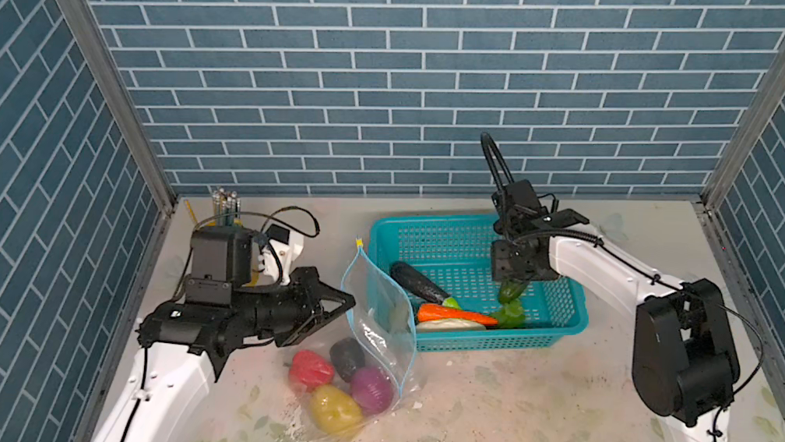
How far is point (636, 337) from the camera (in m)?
0.610
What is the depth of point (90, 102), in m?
0.999
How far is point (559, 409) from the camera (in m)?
0.936
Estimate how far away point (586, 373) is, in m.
0.977
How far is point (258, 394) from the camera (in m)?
0.948
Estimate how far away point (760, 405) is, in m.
0.947
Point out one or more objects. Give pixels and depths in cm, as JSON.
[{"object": "purple toy onion", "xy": [373, 392], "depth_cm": 86.8}, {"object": "dark toy avocado", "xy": [346, 355], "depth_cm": 93.4}, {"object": "yellow toy potato", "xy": [332, 407], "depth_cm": 87.7}, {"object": "red toy pepper", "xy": [308, 369], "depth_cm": 92.4}]
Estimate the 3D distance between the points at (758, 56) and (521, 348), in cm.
66.7
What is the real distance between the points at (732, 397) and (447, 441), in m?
0.434
